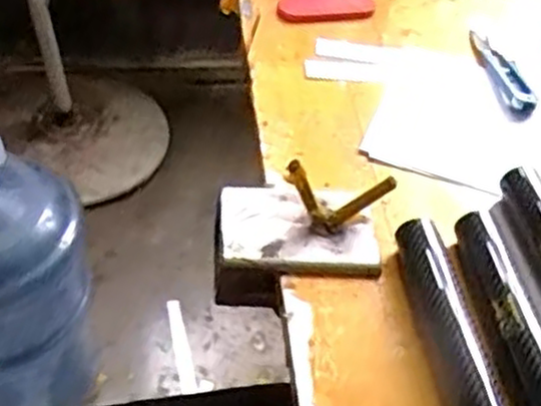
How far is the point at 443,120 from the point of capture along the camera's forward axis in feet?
1.561

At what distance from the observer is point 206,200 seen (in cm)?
138.6

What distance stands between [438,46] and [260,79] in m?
0.138

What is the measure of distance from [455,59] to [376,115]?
91 mm

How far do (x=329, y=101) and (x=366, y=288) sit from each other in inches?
6.04

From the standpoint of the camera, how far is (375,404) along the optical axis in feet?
1.072

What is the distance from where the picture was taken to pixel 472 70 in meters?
0.518

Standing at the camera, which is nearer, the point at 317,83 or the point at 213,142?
the point at 317,83

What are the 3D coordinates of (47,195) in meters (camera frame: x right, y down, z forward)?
(-0.276, -0.009, 0.915)

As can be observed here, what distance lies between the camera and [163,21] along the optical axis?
163.5 centimetres

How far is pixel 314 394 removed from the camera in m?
0.329

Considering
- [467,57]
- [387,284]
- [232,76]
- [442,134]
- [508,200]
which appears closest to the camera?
[387,284]

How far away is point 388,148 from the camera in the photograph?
452 millimetres

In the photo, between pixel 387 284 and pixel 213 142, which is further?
pixel 213 142

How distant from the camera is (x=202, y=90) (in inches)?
65.10

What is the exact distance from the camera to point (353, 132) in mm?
460

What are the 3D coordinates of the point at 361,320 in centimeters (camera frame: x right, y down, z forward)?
(4.3, 5.6, 36.1)

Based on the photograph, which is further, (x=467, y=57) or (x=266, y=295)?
(x=467, y=57)

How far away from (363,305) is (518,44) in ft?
0.947

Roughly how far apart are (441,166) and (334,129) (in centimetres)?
6.8

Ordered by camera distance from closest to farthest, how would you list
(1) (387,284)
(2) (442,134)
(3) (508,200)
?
(1) (387,284) → (3) (508,200) → (2) (442,134)

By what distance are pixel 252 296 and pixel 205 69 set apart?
4.263ft

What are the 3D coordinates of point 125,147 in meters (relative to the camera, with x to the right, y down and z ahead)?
(-0.284, -0.108, 1.452)
